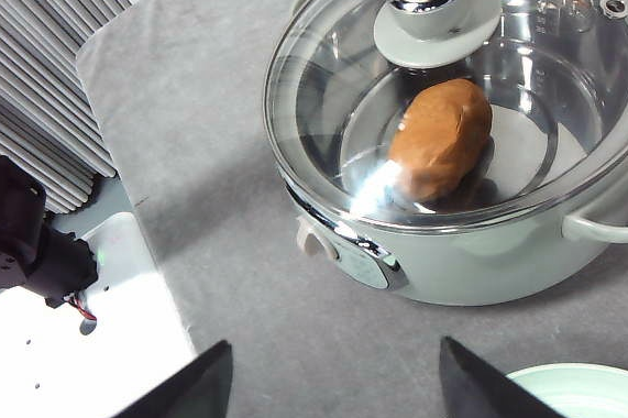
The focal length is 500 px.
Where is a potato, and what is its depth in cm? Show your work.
Position in the image: (440, 139)
Opposite edges: (411, 198), (470, 80)
Span in the image = sqrt((470 - 411)^2 + (198 - 80)^2) = 132 px
Real span ≈ 8.9 cm
Distance from the camera = focal length * real span / span in the image = 500 * 8.9 / 132 = 33.7 cm
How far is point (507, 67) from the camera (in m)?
0.385
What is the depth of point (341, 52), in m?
0.382
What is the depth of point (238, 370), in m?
0.407
